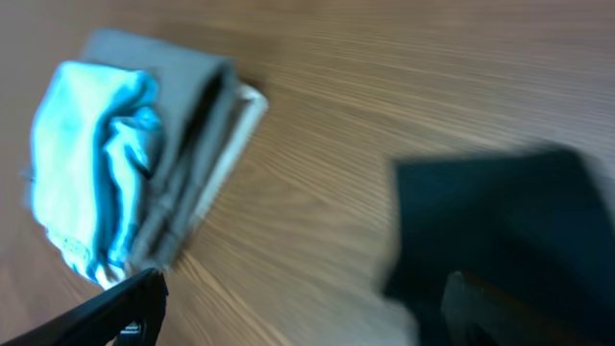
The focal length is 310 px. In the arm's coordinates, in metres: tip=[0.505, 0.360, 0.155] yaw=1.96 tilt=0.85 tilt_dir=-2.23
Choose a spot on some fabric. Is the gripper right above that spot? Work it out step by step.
Fabric: pixel (97, 131)
Spot straight below the gripper: (411, 272)
Offset right in the picture ≈ -0.251 m
Offset up in the picture ≈ 0.121 m
Picture right, in the arm's axes = (cos(yaw), sin(yaw)) = (cos(1.96), sin(1.96)) = (-0.379, 0.925)
Picture up, in the arm's axes = (-sin(yaw), cos(yaw)) = (-0.925, -0.379)
Move = offset right · picture right + offset up · picture up = -0.251 · (-0.379, 0.925) + 0.121 · (-0.925, -0.379) = (-0.017, -0.278) m
Goal = tip + move = (0.505, 0.360) + (-0.017, -0.278) = (0.488, 0.082) m
Distance to move = √((-0.017)² + (-0.278)²) = 0.279 m
Lined up (within 0.02 m)? 0.279 ≥ 0.02, so no
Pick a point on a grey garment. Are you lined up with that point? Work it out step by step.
Grey garment: pixel (195, 75)
Spot straight below the gripper: (411, 272)
Offset right in the picture ≈ -0.164 m
Offset up in the picture ≈ 0.171 m
Picture right, in the arm's axes = (cos(yaw), sin(yaw)) = (cos(1.96), sin(1.96)) = (-0.379, 0.925)
Picture up, in the arm's axes = (-sin(yaw), cos(yaw)) = (-0.925, -0.379)
Move = offset right · picture right + offset up · picture up = -0.164 · (-0.379, 0.925) + 0.171 · (-0.925, -0.379) = (-0.096, -0.217) m
Goal = tip + move = (0.505, 0.360) + (-0.096, -0.217) = (0.409, 0.143) m
Distance to move = √((-0.096)² + (-0.217)²) = 0.237 m
Lined up (within 0.02 m)? 0.237 ≥ 0.02, so no
